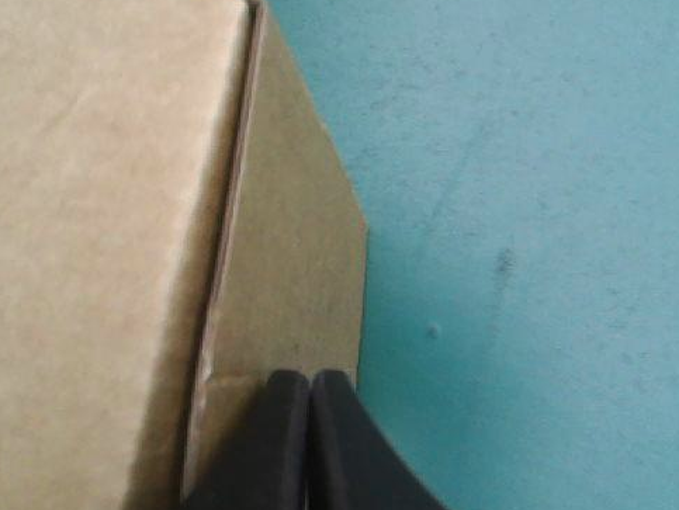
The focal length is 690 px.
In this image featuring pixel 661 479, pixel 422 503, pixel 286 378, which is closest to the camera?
pixel 422 503

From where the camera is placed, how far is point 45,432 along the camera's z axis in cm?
9.0

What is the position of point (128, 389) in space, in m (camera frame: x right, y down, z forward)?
(-0.028, 0.018, 0.091)

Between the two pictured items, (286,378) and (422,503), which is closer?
(422,503)

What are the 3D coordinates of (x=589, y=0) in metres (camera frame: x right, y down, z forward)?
(0.096, -0.098, 0.273)

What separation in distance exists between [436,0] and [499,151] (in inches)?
2.62

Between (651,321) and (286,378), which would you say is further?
(651,321)

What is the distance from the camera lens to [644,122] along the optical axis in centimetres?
26.8

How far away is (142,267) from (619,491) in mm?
226

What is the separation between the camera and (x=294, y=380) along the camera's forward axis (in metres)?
0.113

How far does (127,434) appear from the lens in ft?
0.294

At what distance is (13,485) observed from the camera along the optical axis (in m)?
0.090

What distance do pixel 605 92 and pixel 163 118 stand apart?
218 mm

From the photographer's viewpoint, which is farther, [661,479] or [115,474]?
[661,479]

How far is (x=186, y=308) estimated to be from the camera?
0.312 feet

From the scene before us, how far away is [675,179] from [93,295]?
235 mm

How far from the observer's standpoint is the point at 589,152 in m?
0.270

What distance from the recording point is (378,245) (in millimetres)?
279

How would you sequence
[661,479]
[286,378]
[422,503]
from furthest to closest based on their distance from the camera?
[661,479] → [286,378] → [422,503]

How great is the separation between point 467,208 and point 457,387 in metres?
0.069

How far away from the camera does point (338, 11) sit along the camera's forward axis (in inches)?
11.28

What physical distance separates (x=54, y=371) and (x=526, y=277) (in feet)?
0.688

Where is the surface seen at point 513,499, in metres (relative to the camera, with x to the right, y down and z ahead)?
(0.064, 0.090, 0.265)
